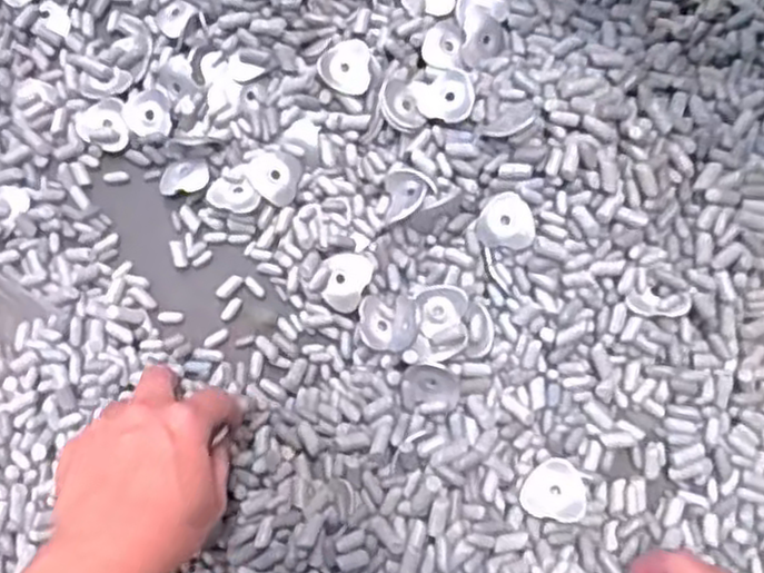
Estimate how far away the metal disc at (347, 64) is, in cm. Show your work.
Opposite edges: (352, 38), (351, 97)
Real size ~ 3.8 cm
Size in the image = sqrt((352 - 351)**2 + (97 - 38)**2) = 59 px
Focal length ~ 840 px
Distance from the camera = focal length * real size / size in the image = 840 * 3.8 / 59 = 54.1 cm
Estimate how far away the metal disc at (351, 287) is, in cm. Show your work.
Opposite edges: (347, 252), (347, 313)
Real size ~ 3.9 cm
Size in the image = 313 - 252 = 61 px
Distance from the camera = focal length * real size / size in the image = 840 * 3.9 / 61 = 53.7 cm
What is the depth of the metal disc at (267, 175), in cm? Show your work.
Opposite edges: (241, 169), (302, 169)
Real size ~ 4.0 cm
Size in the image = 302 - 241 = 61 px
Distance from the camera = focal length * real size / size in the image = 840 * 4.0 / 61 = 55.1 cm
